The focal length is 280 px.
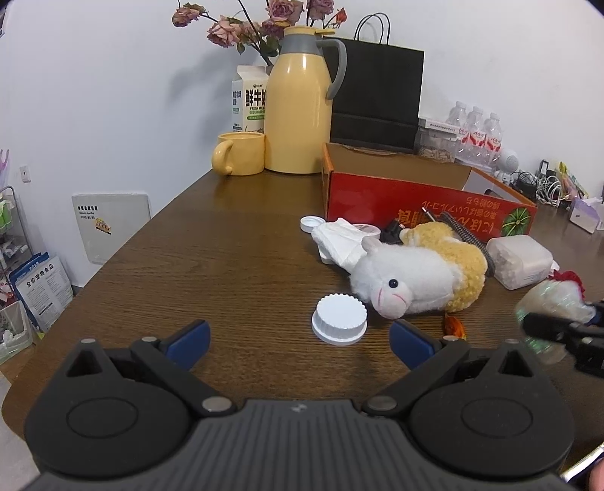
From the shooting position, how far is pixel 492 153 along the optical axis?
659mm

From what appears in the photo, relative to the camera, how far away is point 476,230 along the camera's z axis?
334 mm

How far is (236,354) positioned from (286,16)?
0.603 m

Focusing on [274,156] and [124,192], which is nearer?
[274,156]

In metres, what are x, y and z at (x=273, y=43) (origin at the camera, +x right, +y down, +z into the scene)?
(-0.065, -0.499, 0.535)

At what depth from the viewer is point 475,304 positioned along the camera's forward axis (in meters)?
0.229

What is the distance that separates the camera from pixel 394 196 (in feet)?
1.042

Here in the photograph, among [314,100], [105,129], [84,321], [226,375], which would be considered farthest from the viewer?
[105,129]

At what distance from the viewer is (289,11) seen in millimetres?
417

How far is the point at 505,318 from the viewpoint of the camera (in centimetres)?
21.1

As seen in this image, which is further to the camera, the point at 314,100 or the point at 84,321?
the point at 314,100

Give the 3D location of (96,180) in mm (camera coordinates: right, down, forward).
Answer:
(-782, -279, 850)

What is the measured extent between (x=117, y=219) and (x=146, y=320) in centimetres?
95.2

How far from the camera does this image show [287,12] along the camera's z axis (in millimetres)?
416

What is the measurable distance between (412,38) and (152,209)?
100.6 centimetres

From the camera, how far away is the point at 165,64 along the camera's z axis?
2.126 ft

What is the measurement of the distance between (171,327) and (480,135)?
2.846 ft

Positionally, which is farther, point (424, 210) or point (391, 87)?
point (391, 87)

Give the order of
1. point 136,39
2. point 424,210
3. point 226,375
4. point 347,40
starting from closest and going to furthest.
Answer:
point 226,375
point 424,210
point 347,40
point 136,39

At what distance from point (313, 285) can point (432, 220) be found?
17.3cm

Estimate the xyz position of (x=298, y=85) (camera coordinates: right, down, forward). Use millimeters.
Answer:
(-5, -313, 461)

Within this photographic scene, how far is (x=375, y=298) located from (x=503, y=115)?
87.4 cm

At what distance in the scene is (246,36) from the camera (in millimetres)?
486
